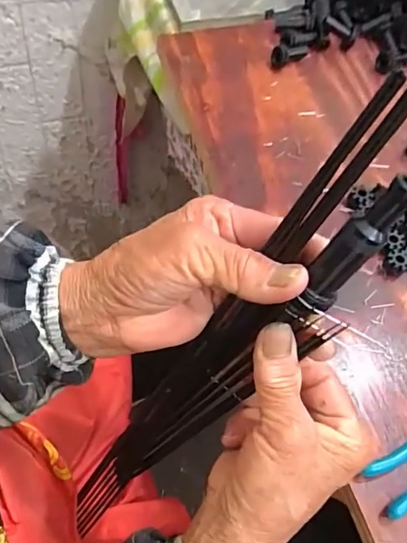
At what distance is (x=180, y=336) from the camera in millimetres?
265

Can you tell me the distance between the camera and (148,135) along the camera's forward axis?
2.870 feet

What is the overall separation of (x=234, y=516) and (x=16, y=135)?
0.809 metres

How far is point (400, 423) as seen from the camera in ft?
1.108

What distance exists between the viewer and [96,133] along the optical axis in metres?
0.928

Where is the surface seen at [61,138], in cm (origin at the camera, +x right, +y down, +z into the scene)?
(-26.1, -21.6, 90.3)

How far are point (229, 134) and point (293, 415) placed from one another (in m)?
0.329

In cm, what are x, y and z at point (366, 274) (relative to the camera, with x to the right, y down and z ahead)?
(12.9, 1.1, 41.0)

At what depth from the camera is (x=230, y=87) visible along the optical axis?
53.4cm

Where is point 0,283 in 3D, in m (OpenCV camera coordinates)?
(-0.109, 0.009, 0.247)

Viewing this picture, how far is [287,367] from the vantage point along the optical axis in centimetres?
23.8

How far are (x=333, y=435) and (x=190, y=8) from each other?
1.716 ft

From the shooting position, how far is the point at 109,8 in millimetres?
777

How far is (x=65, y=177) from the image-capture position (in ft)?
3.152

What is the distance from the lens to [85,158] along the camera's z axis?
3.116ft
